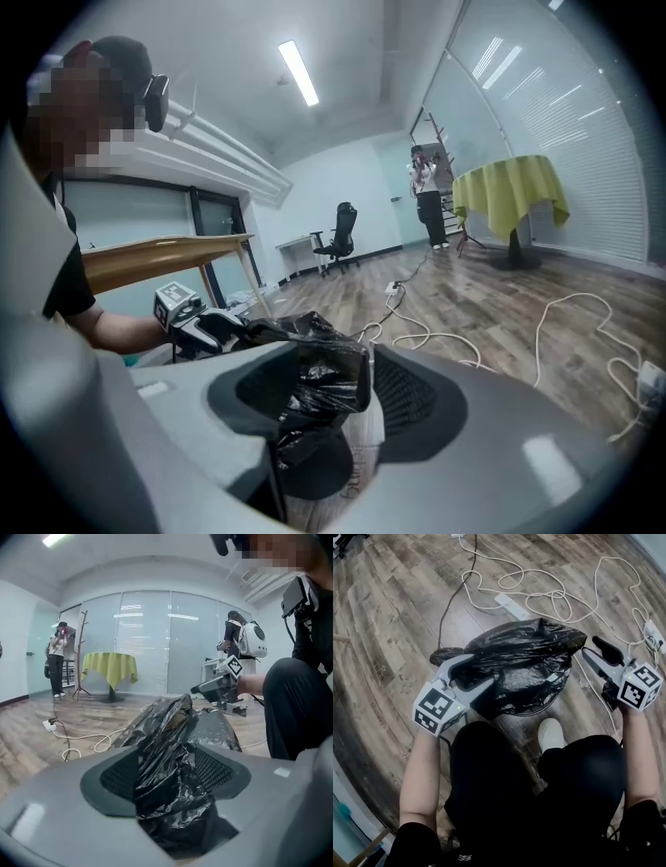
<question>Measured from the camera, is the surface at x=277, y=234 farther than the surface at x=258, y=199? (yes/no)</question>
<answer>Yes</answer>
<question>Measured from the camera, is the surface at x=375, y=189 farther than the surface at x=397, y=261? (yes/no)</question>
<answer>Yes</answer>
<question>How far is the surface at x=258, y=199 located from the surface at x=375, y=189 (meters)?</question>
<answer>Approx. 2.40 m</answer>
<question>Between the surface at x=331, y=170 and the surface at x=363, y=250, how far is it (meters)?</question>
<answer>Approx. 1.90 m</answer>
